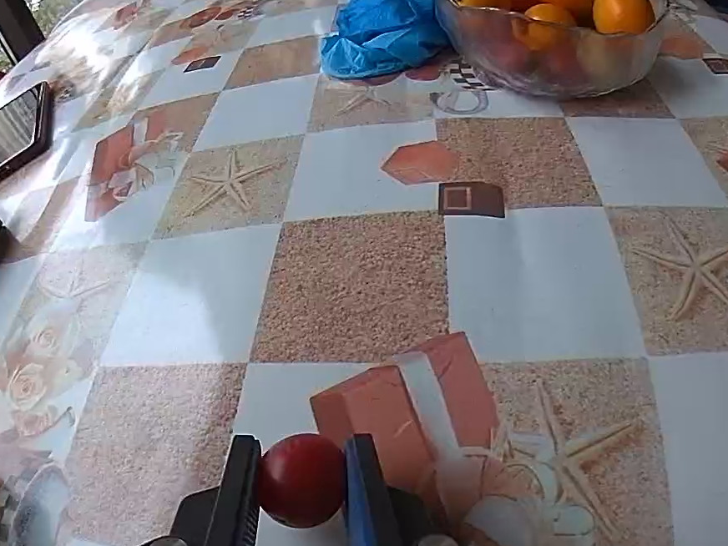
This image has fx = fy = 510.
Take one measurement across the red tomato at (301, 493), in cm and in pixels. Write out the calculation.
True size ≈ 2.1 cm
Edge pixels: (301, 434), (301, 527)
Size in the image = 527 − 434 = 93 px
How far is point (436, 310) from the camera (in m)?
0.161
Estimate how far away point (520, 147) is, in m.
0.198
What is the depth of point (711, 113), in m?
0.178
